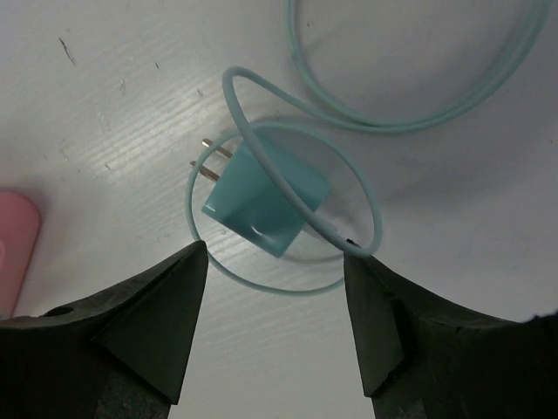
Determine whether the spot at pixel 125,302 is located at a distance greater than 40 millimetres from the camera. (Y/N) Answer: Y
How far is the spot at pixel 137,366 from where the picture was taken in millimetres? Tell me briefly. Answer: Roughly 83 millimetres from the viewpoint.
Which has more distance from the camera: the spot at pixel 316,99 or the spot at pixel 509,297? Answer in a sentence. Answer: The spot at pixel 509,297 is more distant.
